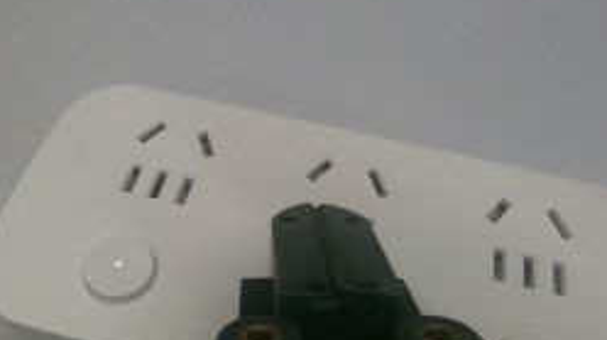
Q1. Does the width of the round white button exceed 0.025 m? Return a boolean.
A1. False

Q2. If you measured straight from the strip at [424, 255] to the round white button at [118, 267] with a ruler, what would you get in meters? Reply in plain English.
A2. It comes to 0.067 m.

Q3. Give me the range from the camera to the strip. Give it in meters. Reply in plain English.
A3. I'd say 0.119 m.

